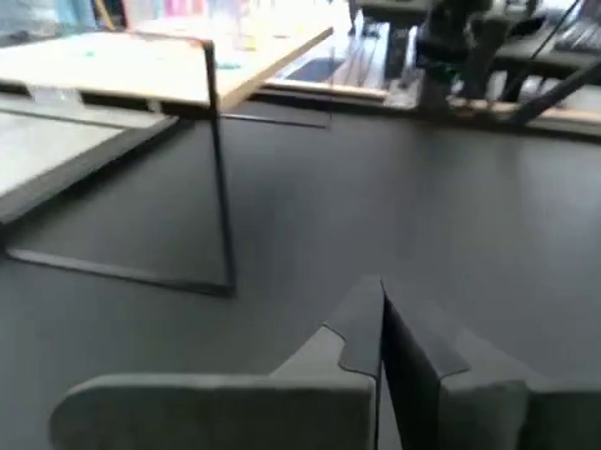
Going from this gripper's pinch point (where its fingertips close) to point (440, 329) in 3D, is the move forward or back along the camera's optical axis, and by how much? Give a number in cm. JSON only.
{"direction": "back", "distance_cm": 3.7}

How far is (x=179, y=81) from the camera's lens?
25.7 cm

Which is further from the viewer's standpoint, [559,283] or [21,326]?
[559,283]

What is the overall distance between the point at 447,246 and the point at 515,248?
0.222ft

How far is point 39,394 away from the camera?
0.26 meters

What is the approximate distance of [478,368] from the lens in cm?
5.8

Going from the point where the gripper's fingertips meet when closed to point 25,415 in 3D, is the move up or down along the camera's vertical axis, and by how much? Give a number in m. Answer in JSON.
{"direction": "down", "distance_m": 0.090}

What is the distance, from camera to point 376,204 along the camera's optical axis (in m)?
0.45

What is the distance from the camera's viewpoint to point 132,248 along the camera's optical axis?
15.12 inches

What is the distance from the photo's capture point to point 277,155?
565mm

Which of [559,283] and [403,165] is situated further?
[403,165]

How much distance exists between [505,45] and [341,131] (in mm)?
761

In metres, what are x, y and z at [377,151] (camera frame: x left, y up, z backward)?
(-0.111, 0.105, -0.575)

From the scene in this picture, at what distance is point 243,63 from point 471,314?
28.4 centimetres

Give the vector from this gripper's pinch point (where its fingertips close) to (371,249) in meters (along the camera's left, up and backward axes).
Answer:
(-0.047, -0.003, -0.272)

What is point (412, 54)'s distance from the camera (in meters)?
0.68

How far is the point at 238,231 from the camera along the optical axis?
1.334 ft

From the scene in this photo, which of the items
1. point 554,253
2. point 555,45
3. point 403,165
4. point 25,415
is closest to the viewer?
point 25,415

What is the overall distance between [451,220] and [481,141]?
0.840 feet

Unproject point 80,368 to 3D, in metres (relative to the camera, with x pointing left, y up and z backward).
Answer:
(0.141, -0.093, -0.273)

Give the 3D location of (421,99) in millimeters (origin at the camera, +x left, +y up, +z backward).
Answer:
(-213, 221, -695)

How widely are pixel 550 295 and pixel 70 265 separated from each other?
1.332 feet

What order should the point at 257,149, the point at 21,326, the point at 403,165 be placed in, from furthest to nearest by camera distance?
the point at 257,149, the point at 403,165, the point at 21,326

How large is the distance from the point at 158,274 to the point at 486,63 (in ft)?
3.51

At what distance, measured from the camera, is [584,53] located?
93.4 centimetres

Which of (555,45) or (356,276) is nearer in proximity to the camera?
(356,276)

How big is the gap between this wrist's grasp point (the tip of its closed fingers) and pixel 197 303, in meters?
0.24
